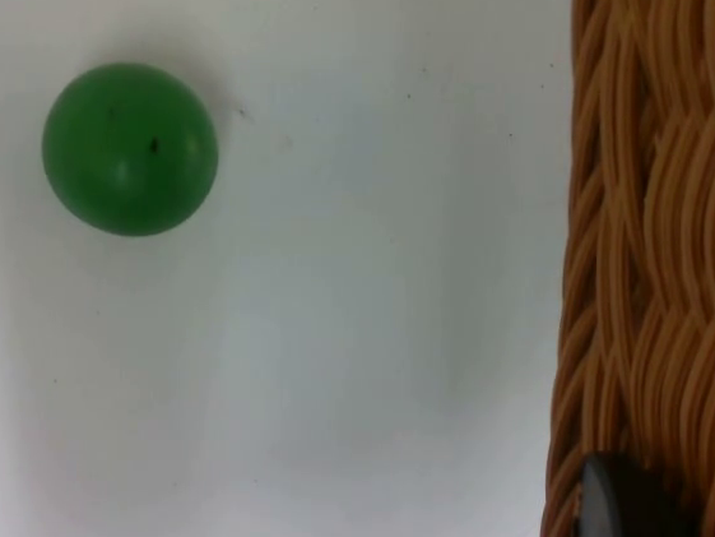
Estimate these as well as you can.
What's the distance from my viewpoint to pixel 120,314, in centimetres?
Approx. 23.1 centimetres

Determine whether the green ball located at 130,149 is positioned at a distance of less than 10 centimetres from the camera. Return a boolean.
False

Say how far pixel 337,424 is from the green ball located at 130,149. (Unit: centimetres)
Approx. 12.8 centimetres

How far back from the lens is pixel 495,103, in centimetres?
Approx. 29.1 centimetres

